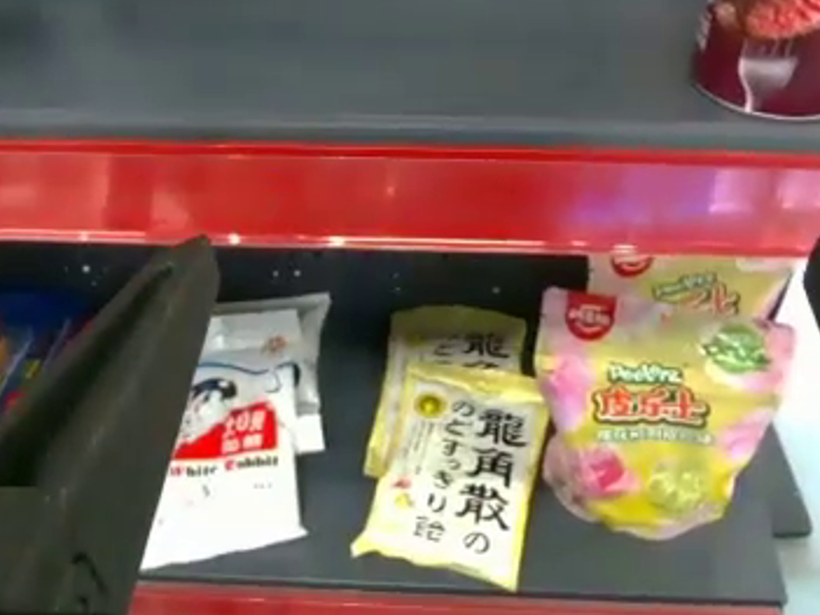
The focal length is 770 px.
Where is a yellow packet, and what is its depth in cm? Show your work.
Position in the image: (447, 520)
Edge pixels: (433, 566), (477, 369)
Span in the image = sqrt((477 - 433)^2 + (566 - 369)^2) = 202 px
Real span: about 17.5 cm
Distance from the camera = focal length * real span / span in the image = 770 * 17.5 / 202 = 66.7 cm
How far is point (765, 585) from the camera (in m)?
0.601
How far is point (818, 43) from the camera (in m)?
0.261
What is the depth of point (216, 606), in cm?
60.7
